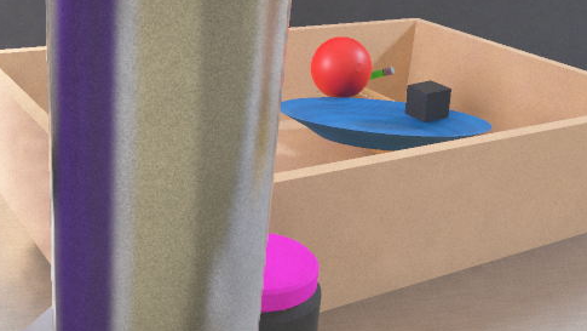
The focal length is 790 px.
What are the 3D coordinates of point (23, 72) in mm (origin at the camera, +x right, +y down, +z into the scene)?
(-279, -96, 807)

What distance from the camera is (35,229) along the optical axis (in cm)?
66.9

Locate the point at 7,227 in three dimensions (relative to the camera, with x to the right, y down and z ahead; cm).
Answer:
(-25.8, 5.6, 70.0)

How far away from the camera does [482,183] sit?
66.8 cm

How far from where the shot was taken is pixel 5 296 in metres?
0.596

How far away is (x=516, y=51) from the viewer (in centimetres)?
95.9

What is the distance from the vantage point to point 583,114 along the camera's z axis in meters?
0.890

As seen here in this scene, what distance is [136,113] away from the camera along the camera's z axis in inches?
8.54

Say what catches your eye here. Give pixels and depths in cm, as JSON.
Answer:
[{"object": "plate", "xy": [378, 121], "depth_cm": 86.9}, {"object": "block", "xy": [427, 101], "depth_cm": 83.0}]

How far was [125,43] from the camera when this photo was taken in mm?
211

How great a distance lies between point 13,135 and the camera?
681 millimetres
